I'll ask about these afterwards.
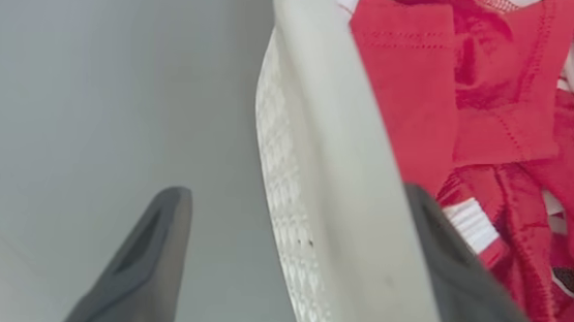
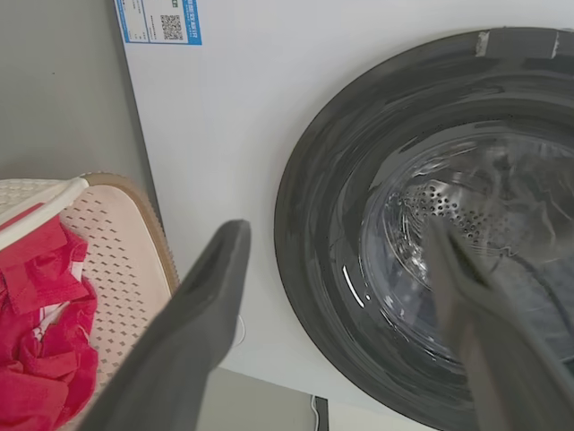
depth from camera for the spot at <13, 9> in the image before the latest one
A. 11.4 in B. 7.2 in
B. 7.2 in
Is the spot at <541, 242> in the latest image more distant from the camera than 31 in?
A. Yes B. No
B. No
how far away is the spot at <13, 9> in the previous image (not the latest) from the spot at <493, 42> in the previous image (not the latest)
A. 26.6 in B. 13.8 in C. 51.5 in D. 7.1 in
D. 7.1 in
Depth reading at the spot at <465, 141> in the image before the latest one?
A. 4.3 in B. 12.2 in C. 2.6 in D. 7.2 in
D. 7.2 in
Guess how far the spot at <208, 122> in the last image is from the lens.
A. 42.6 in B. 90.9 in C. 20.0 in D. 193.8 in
C. 20.0 in
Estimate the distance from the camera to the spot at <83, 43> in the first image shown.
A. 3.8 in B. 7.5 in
B. 7.5 in
